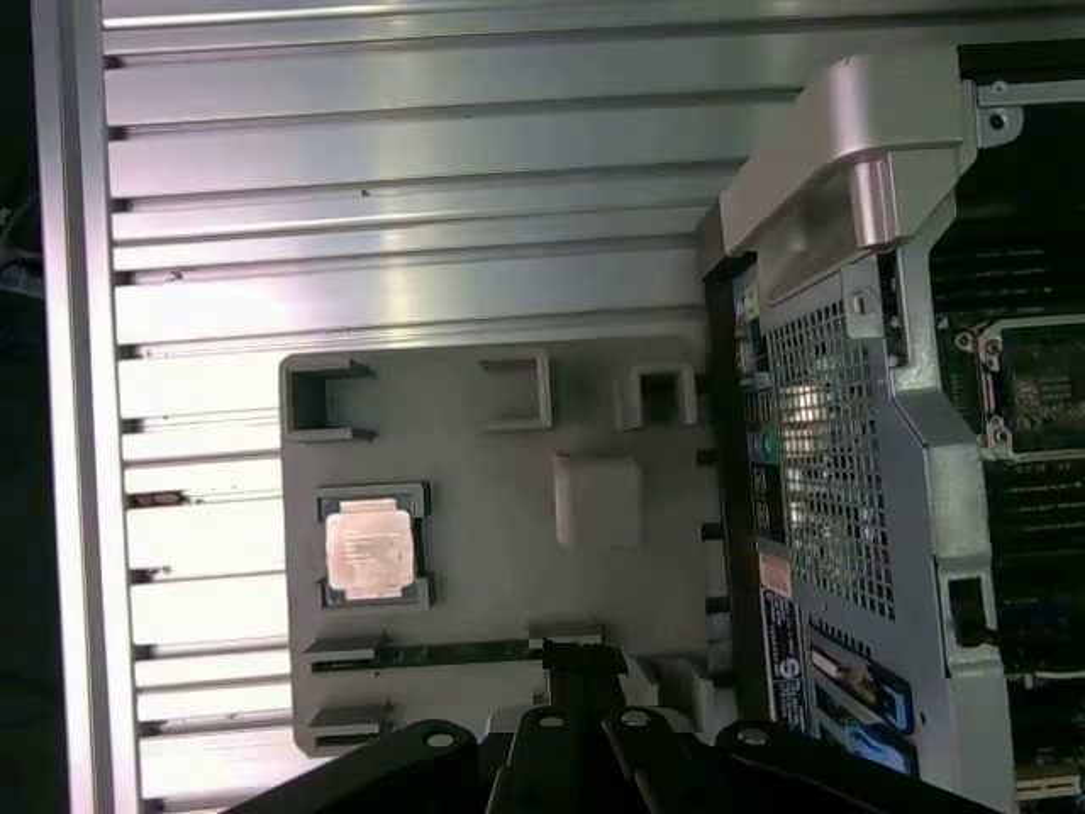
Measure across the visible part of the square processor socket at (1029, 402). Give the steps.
Actual span ≈ 7.4 cm
Edge pixels: (1029, 319), (1029, 460)
Span in the image = 460 − 319 = 141 px
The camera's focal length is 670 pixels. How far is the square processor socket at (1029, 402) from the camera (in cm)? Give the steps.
Depth = focal length × actual span ÷ span in the image = 670 × 7.4 ÷ 141 = 35.2 cm
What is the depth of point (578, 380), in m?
0.36
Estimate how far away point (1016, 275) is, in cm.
35.0
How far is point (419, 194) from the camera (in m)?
0.36
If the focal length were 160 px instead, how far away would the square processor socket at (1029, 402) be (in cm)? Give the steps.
Depth = focal length × actual span ÷ span in the image = 160 × 7.4 ÷ 141 = 8.4 cm
